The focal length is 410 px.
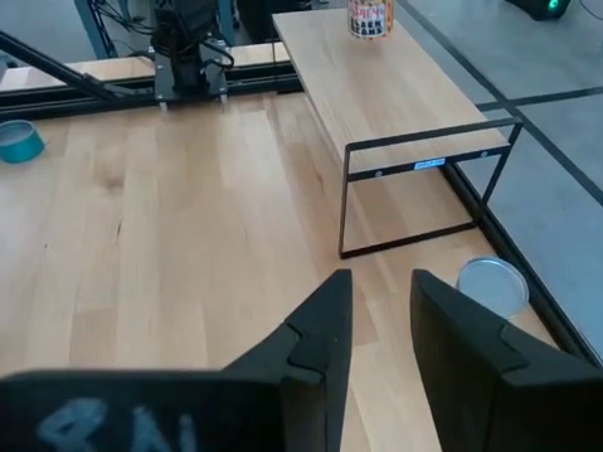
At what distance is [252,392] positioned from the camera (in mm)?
34

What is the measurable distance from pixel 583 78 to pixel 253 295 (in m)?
2.911

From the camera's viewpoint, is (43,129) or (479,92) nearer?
(43,129)

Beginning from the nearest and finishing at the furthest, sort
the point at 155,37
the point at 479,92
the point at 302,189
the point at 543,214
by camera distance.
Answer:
the point at 302,189, the point at 155,37, the point at 543,214, the point at 479,92

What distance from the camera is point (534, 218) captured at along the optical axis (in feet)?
5.496

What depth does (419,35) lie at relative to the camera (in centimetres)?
285.8

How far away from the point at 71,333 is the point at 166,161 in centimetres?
29.2

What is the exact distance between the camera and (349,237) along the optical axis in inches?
21.59

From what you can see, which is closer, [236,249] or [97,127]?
[236,249]

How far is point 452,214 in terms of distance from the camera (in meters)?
0.568

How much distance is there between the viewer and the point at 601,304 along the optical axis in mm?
1395

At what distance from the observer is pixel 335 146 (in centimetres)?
44.6

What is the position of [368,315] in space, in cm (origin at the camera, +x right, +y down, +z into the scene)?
(8.0, 10.5, 47.3)

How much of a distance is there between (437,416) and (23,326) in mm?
530

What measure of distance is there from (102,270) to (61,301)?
0.182ft

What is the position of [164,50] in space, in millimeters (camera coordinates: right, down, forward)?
(-233, -300, 713)

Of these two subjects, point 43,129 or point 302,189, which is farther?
point 43,129

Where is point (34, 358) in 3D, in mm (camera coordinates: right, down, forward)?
(-284, 141, 459)

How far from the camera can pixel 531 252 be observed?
156.0 centimetres

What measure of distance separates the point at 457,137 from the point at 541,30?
3.276 m

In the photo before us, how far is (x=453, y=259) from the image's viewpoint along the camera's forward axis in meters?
0.517

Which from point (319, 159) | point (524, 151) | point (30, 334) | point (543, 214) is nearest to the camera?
point (30, 334)

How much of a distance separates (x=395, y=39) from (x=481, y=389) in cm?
64.3
